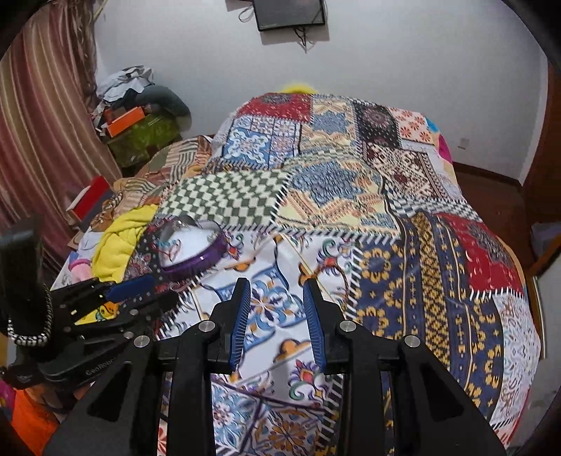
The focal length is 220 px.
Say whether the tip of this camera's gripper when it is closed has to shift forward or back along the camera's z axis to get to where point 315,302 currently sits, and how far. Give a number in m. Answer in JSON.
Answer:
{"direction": "back", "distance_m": 0.033}

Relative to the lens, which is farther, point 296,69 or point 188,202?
point 296,69

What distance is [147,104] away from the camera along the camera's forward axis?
1145 mm

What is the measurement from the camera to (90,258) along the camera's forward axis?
56.2 centimetres

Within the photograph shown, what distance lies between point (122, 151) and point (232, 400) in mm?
1757

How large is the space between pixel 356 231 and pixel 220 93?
4.993 feet

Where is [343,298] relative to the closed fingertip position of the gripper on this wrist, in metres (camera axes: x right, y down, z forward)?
(0.079, 0.040, 0.104)

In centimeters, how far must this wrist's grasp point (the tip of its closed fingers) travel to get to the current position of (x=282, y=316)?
11.5

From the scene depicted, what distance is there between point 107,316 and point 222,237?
1.114 ft

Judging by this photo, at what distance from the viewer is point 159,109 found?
125.2cm

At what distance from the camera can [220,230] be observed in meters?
0.291

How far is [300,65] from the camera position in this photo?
1056 millimetres

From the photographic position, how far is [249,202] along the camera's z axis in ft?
1.064

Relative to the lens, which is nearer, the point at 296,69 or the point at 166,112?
the point at 296,69

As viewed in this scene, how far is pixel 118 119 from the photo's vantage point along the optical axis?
1024mm

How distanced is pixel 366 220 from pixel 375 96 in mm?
1295

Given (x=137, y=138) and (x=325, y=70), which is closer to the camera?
(x=325, y=70)

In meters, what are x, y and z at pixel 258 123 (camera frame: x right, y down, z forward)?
(-0.046, -0.330, 0.600)

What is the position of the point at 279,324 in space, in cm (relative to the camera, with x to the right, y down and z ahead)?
(0.6, 10.0, 21.9)

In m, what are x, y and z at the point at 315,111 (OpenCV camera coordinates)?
(0.137, -0.397, 0.627)

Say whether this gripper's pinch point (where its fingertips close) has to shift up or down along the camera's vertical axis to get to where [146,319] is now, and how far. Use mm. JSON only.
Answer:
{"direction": "down", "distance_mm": 27}

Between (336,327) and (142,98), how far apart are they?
5.503ft

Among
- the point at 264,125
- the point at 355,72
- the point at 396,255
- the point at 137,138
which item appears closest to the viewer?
the point at 396,255

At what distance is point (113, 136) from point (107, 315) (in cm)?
133.3

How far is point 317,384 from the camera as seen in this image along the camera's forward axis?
171mm

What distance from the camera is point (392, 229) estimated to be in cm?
25.3

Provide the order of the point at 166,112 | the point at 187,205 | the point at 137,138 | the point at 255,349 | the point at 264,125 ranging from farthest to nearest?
1. the point at 166,112
2. the point at 137,138
3. the point at 264,125
4. the point at 187,205
5. the point at 255,349
